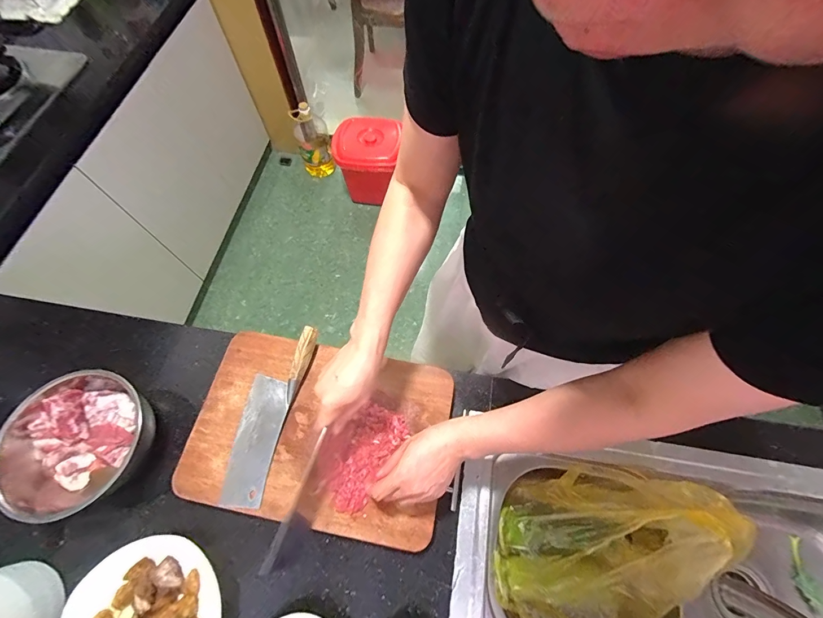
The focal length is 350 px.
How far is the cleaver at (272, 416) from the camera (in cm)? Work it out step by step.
Edges: (304, 326), (240, 510)
Real span ≈ 30.8 cm
Apparent span = sqrt((304 - 240)^2 + (510 - 326)^2) = 195 px
Distance = focal length * real span / apparent span = 350 * 30.8 / 195 = 55.3 cm
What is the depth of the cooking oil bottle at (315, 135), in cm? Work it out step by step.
Edges: (301, 101), (324, 177)
Real span ≈ 36.5 cm
Apparent span = sqrt((324 - 301)^2 + (177 - 101)^2) = 79 px
Distance = focal length * real span / apparent span = 350 * 36.5 / 79 = 161.7 cm
